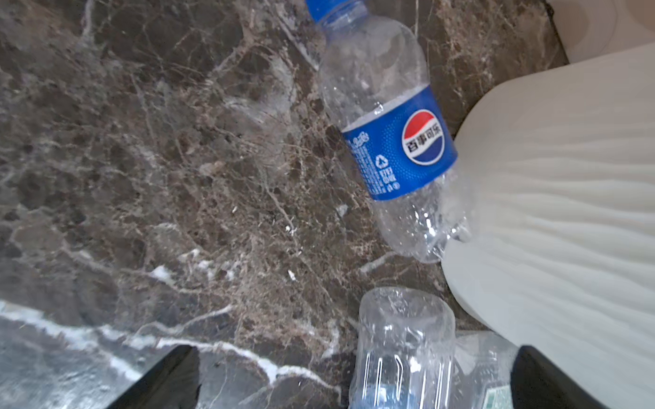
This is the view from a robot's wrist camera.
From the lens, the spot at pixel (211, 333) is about 185 millimetres away.
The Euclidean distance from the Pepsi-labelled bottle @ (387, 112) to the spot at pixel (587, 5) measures 302 millimetres.
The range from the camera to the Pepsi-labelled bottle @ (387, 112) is 153 millimetres.
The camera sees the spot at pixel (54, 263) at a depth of 150 millimetres.
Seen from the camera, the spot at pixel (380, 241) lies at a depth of 228 millimetres.
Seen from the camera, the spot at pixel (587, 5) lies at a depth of 285 millimetres.
